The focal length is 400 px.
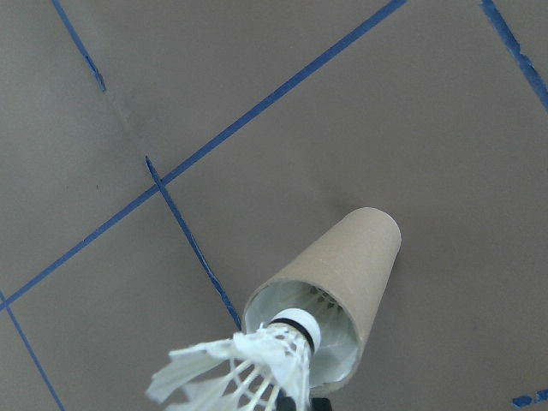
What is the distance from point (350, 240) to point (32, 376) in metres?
0.671

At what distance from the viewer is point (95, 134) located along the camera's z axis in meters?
0.547

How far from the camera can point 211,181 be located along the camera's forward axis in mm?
489

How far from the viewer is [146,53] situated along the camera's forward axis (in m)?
0.493

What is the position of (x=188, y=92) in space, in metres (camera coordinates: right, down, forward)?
(-0.101, -0.144, 0.480)

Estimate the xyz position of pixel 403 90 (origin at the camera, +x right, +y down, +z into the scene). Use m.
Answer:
(0.125, -0.118, 0.388)

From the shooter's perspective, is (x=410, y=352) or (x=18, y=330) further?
(x=18, y=330)

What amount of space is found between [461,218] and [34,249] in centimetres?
61.2

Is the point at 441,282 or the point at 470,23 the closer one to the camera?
the point at 470,23

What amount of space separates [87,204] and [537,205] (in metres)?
0.545

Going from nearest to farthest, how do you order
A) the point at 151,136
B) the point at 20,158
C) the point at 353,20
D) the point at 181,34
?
the point at 353,20
the point at 181,34
the point at 151,136
the point at 20,158

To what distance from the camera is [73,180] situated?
0.576 meters

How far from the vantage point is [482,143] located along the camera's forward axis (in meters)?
0.370

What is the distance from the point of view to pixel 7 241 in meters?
0.656

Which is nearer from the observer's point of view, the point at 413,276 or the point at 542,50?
the point at 542,50

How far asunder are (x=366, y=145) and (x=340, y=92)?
60 millimetres

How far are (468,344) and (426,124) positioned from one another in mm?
224

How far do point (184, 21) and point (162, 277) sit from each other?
0.322 m

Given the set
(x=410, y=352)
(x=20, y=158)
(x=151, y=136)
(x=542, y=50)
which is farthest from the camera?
(x=20, y=158)

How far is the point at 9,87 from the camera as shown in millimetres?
595

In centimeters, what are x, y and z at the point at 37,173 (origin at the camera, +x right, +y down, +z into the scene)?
(-35.4, -5.9, 60.2)

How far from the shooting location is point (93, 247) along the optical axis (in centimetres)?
58.3

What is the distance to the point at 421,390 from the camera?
0.431 metres
